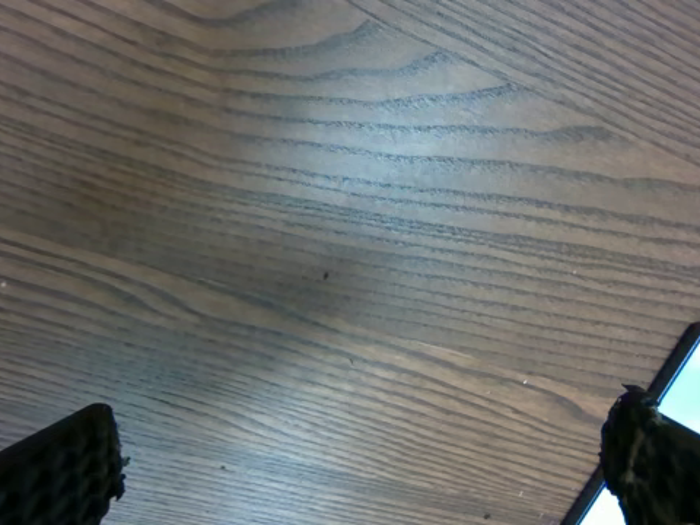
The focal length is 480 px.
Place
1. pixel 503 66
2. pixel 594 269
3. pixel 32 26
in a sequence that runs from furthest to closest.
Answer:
pixel 594 269
pixel 503 66
pixel 32 26

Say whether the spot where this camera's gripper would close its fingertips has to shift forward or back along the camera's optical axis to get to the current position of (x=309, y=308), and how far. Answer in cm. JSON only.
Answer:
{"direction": "forward", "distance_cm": 11.1}

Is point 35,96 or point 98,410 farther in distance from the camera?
point 35,96

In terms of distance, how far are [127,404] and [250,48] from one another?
155 millimetres

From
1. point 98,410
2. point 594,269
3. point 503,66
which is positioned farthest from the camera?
point 594,269

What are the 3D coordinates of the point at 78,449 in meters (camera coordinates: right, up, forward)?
(-0.047, -0.032, 0.081)

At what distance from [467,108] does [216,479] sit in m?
0.199

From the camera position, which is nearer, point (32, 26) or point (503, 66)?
point (32, 26)

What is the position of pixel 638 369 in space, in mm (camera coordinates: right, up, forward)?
(149, -55, 242)

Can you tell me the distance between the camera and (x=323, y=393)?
216 millimetres

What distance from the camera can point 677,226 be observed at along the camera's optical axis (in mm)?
228

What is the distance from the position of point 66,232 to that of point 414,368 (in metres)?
0.158

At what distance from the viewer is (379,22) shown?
186 millimetres

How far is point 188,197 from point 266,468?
12.8cm

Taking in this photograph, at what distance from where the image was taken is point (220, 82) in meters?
0.181

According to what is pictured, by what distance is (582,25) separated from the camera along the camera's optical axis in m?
0.199

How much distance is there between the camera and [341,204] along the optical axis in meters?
0.199

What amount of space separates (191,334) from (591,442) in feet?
0.689

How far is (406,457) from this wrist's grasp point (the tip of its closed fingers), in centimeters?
15.1

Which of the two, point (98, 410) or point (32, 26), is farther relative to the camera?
point (32, 26)

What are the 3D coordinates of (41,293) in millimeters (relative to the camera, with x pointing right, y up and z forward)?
(-123, -12, 187)

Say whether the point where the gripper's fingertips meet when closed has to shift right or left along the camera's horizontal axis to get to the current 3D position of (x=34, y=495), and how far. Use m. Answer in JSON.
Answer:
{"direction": "left", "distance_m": 0.047}

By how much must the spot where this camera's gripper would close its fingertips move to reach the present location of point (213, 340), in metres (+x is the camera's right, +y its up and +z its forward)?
(-0.058, 0.001, 0.107)

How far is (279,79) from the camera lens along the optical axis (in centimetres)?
18.5

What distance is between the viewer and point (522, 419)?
0.778 ft

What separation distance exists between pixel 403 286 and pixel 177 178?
0.343ft

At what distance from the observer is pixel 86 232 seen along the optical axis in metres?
0.185
